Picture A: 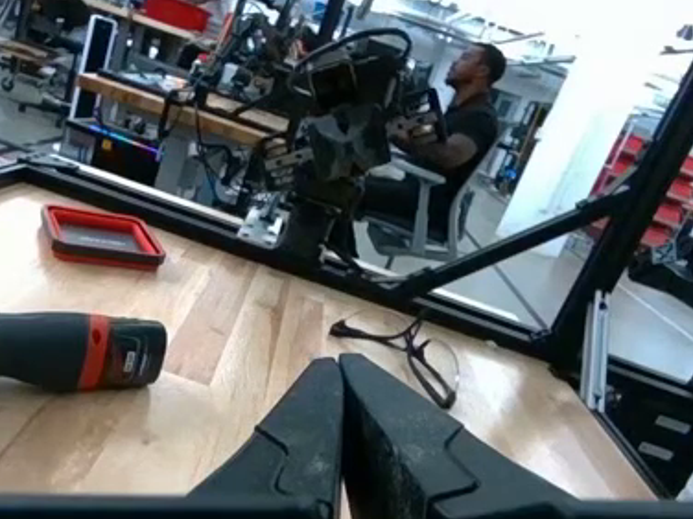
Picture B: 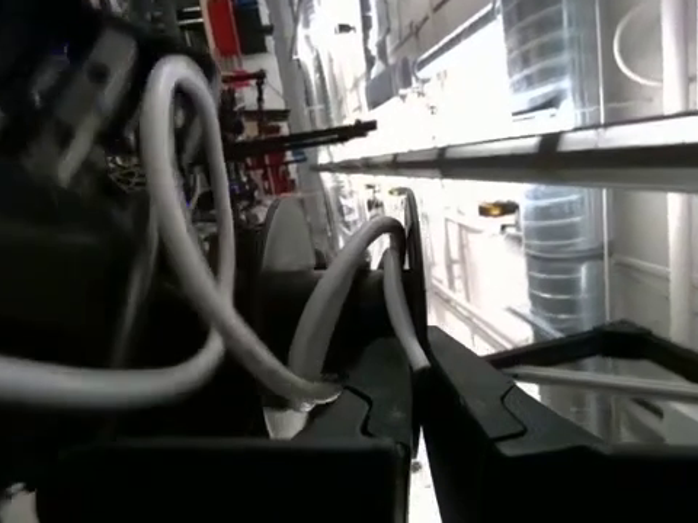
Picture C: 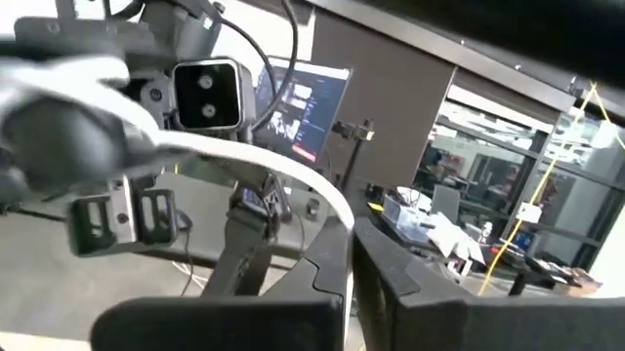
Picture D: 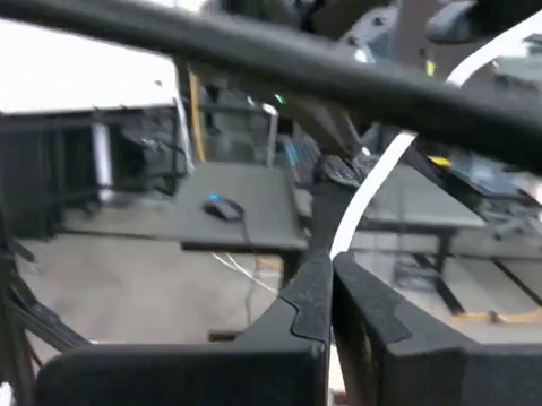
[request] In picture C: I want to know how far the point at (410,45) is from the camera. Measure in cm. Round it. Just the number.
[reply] 320
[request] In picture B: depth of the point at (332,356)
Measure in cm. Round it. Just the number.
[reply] 12
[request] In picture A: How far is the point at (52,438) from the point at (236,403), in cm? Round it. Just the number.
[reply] 14
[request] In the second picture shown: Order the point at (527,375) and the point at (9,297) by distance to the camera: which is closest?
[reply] point at (9,297)
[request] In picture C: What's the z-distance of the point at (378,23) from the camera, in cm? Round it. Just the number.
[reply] 310
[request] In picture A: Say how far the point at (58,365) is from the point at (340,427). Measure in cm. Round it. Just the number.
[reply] 33
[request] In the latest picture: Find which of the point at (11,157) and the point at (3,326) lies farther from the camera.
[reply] point at (11,157)
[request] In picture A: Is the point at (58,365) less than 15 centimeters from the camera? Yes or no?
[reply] No.
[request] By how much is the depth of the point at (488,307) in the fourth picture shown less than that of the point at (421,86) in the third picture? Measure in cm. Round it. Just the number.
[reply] 112
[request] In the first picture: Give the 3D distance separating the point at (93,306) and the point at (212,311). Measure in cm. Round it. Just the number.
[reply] 12
